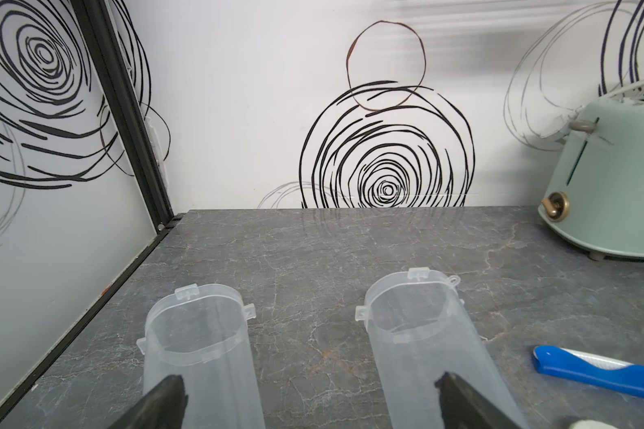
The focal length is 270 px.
Input: How far ahead of your fingertips is the blue case seen at x=631, y=385, counting only the way the gripper faces (centimetres)? Digits only.
Output: 7.5
Input: How far do the fingertips need to slide left or right to match up with the blue case seen at x=631, y=385 (centimetres)? Digits only. Use signs: + is right.
Output: 25.1
Input: For pointing straight at the blue case seen at x=631, y=385, is the needed shift up or down in the camera frame?
Output: down
